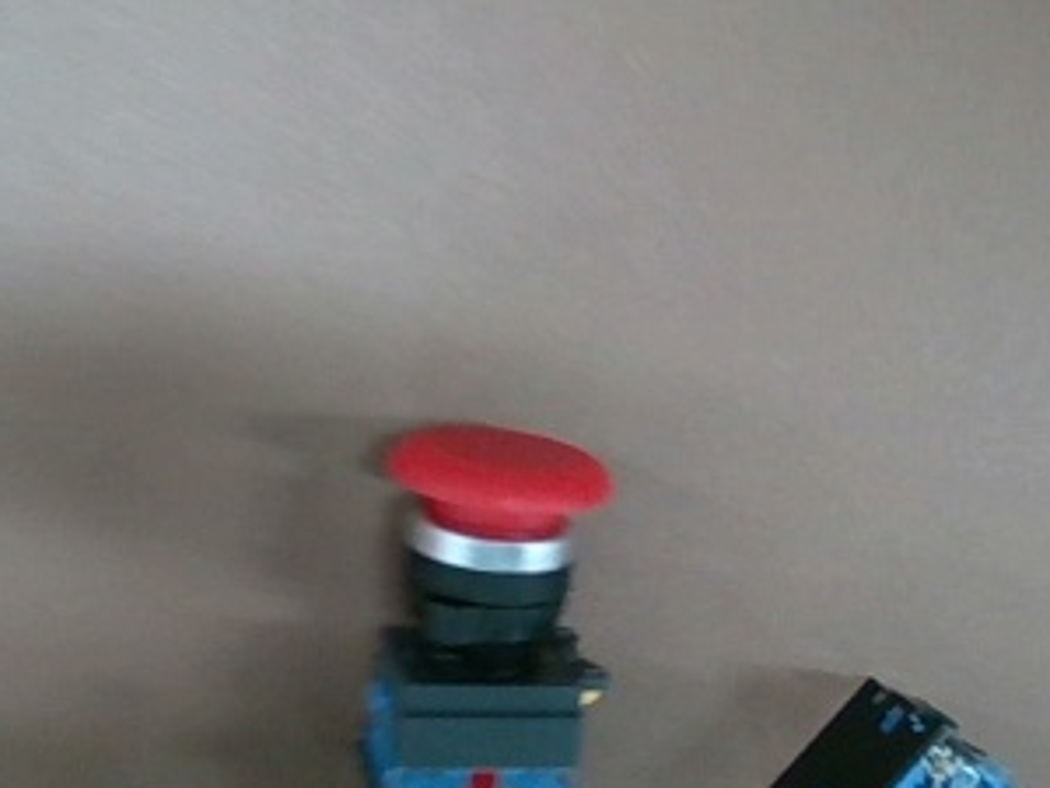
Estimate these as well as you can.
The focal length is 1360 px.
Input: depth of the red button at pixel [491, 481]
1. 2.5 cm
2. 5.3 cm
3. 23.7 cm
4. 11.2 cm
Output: 3
